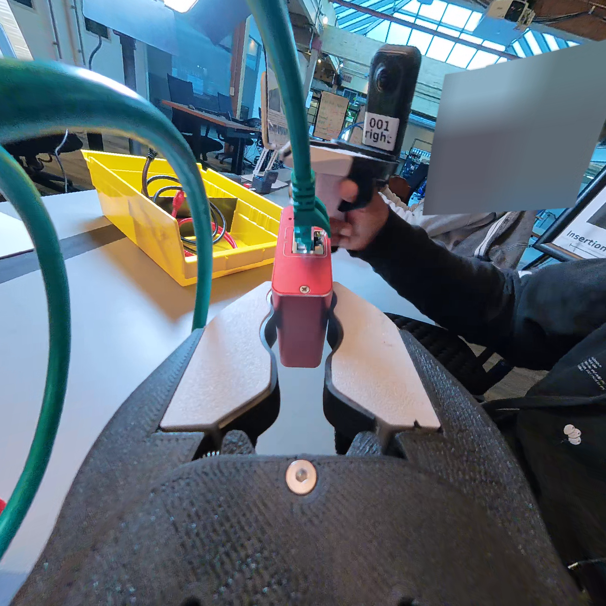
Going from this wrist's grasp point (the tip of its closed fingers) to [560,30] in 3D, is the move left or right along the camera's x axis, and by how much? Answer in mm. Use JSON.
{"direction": "right", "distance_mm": 3290}

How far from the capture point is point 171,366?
7.8 cm

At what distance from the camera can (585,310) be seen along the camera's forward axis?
0.960ft

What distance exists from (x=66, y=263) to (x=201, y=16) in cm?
61.7

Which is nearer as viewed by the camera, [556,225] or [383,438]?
[383,438]

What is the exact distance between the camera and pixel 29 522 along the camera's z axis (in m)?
0.150

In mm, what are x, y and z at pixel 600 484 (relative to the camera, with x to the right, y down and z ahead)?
(233, 142, 199)

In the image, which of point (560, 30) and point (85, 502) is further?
point (560, 30)

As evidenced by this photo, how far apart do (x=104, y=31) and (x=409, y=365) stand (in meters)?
6.451

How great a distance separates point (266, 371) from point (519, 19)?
5099 mm

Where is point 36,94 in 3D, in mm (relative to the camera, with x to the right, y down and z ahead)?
(-38, -29, 36)

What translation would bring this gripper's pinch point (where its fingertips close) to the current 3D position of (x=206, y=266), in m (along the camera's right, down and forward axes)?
(-0.039, -0.006, -0.041)

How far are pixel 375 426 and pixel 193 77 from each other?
618.7 cm

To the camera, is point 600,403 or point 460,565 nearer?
point 460,565

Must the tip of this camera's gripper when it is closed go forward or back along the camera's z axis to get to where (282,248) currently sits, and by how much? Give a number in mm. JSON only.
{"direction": "back", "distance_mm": 33}

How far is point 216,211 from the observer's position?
45.9 cm

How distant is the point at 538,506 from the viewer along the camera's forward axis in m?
0.212

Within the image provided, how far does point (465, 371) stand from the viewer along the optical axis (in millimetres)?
354

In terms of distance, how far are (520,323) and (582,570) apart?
0.840ft

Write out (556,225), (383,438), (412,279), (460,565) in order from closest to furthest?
1. (460,565)
2. (383,438)
3. (412,279)
4. (556,225)

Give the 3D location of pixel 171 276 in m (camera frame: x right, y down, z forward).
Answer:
(-0.191, -0.038, 0.370)

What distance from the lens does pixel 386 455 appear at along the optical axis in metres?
0.066

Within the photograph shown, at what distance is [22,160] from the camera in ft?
5.490

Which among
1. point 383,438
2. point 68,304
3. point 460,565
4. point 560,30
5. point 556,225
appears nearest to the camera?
point 460,565

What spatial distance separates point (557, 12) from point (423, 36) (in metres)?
2.336

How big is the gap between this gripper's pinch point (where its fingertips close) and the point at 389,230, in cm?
21.7

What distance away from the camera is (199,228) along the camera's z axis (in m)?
0.088
